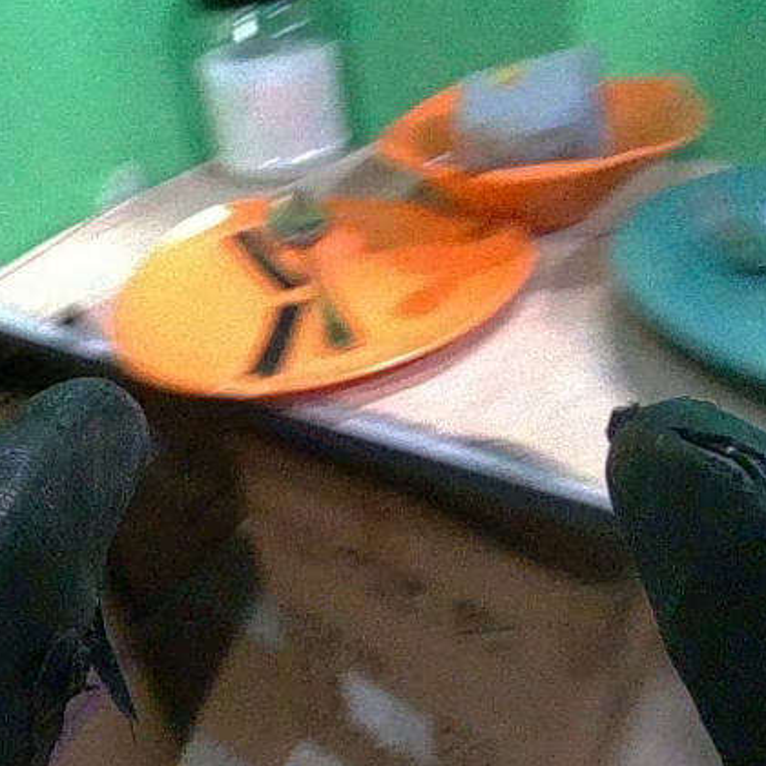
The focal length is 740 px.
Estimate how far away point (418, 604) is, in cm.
56.2
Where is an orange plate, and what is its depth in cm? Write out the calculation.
Pixel: (409, 279)
Edge pixels: (117, 298), (511, 298)
Apparent span = 511 - 117 = 394 px
True span ≈ 19.9 cm
Depth = focal length * true span / apparent span = 740 * 19.9 / 394 = 37.4 cm
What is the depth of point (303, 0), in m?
0.504
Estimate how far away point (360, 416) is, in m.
0.301
